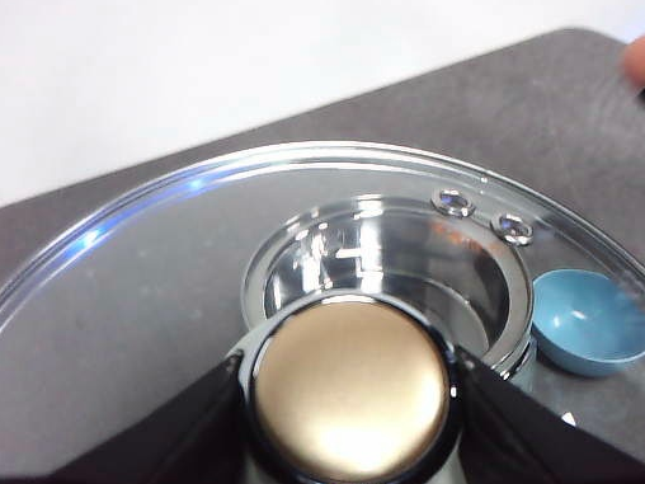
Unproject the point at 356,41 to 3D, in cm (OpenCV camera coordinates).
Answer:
(5.5, -32.9, 95.0)

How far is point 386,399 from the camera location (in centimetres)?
10.1

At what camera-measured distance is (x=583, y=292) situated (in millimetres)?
578

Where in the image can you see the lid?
[126,313]

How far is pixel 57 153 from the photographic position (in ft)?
2.698

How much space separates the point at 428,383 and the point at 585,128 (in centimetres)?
86.5

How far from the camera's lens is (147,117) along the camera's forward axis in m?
0.856

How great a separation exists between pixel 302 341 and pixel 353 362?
0.011 m

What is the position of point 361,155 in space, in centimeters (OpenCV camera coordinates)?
(1.6, -3.5, 23.3)

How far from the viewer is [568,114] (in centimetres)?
88.9

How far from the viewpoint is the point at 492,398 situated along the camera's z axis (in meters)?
0.100

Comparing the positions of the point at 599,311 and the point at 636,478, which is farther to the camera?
the point at 599,311

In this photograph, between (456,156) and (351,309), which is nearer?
(351,309)

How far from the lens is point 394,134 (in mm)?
890

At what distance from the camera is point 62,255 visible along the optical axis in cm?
19.9

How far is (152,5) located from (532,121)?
56.9 centimetres

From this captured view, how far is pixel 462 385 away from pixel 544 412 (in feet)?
0.058

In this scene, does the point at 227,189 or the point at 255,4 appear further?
the point at 255,4
